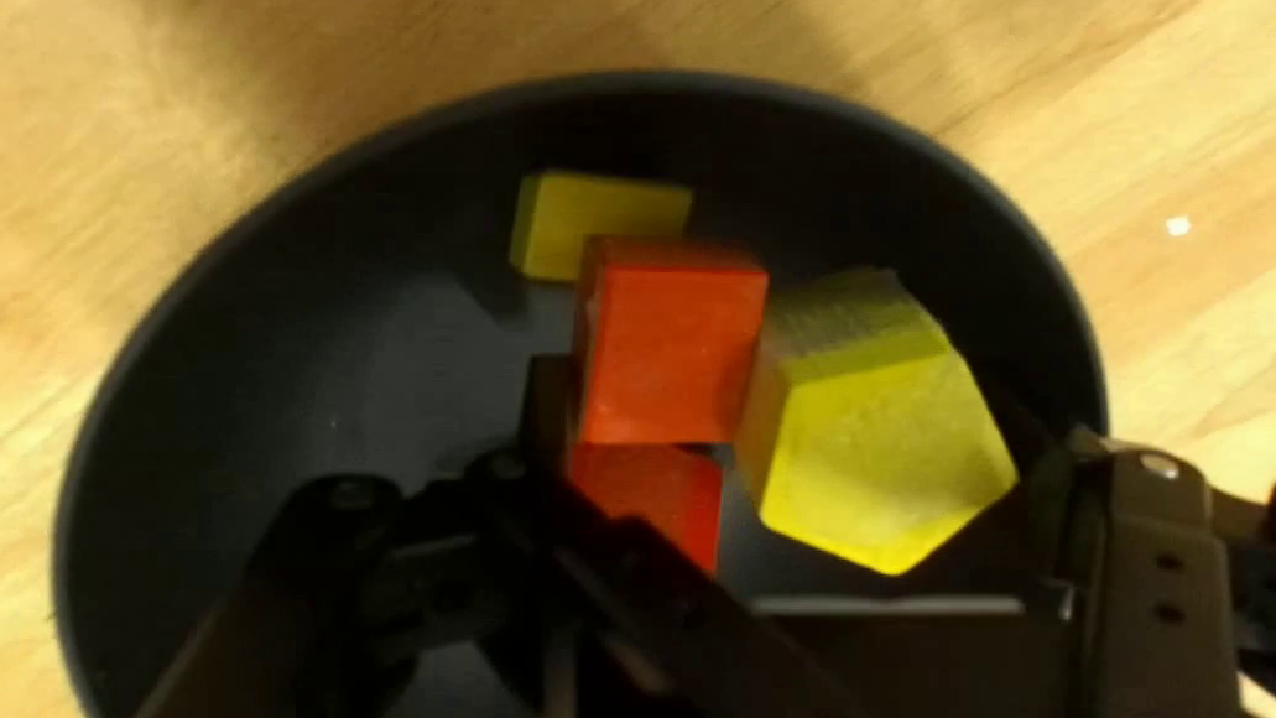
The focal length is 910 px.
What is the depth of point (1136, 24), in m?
0.194
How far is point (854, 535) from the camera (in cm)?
13.7
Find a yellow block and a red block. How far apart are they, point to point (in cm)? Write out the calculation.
Yellow block: at (874, 459), depth ~ 13.3 cm
Red block: at (670, 305), depth ~ 13.7 cm
Difference across the image ~ 3.7 cm
Depth difference = 13.7 - 13.3 = 0.4 cm
Straight-line distance = sqrt(difference across the image**2 + depth difference**2) = sqrt(3.7**2 + 0.4**2) = 3.7 cm
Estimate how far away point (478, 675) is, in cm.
21.8
